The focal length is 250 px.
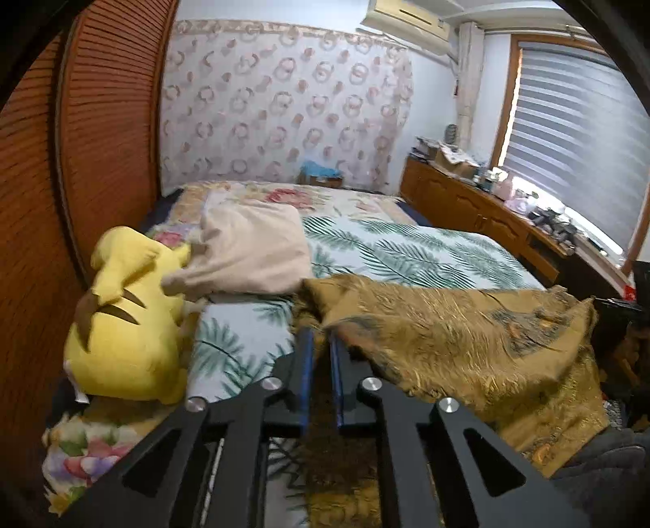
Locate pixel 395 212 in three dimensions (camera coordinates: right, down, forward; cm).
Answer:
(43.7, -34.2, 143.6)

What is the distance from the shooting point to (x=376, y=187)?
2333 millimetres

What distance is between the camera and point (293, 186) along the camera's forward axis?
1.507m

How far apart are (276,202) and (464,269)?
3.394 ft

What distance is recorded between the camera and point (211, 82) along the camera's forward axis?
143.8 centimetres

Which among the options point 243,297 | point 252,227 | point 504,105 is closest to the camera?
point 243,297

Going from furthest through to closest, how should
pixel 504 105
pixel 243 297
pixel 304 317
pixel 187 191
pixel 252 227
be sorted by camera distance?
pixel 504 105, pixel 187 191, pixel 252 227, pixel 243 297, pixel 304 317

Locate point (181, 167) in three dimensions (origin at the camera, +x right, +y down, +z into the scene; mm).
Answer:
(-1220, -887, 1786)

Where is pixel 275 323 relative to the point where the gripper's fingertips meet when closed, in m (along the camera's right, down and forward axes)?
(-0.050, 0.023, 0.125)

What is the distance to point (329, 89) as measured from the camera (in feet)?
5.662

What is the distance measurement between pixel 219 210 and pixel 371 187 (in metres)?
2.182

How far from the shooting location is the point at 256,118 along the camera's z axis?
1740mm

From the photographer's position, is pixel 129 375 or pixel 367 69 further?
pixel 367 69

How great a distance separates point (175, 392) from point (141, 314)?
5.79 inches

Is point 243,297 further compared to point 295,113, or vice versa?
point 295,113

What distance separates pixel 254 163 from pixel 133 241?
179.7cm

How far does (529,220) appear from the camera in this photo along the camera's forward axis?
1.184 metres

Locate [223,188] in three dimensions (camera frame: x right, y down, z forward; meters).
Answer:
(-0.557, -0.457, 1.279)

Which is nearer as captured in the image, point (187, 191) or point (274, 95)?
point (187, 191)

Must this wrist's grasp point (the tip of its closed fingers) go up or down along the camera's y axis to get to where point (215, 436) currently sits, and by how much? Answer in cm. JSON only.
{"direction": "down", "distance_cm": 1.8}

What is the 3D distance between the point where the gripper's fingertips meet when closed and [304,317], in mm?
115

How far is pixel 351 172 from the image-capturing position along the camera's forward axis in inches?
86.48

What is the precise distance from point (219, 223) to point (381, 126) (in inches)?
85.91

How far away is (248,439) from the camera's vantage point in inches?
2.11

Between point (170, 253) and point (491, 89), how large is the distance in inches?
102.45

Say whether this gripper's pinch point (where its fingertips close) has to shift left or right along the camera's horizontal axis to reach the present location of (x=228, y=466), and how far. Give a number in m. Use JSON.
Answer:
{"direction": "left", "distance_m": 0.023}

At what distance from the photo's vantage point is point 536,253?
3.429 ft
